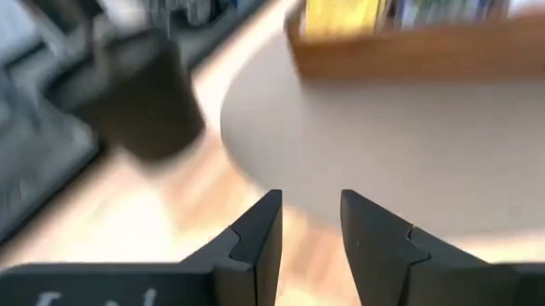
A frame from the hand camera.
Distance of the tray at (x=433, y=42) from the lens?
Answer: Approx. 219 millimetres
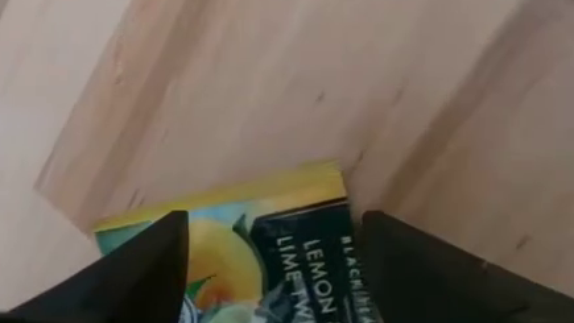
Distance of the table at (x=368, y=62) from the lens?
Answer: Approx. 110 millimetres
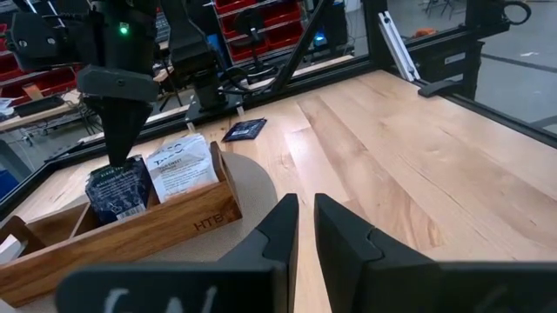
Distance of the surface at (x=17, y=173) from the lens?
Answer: Approx. 2268 millimetres
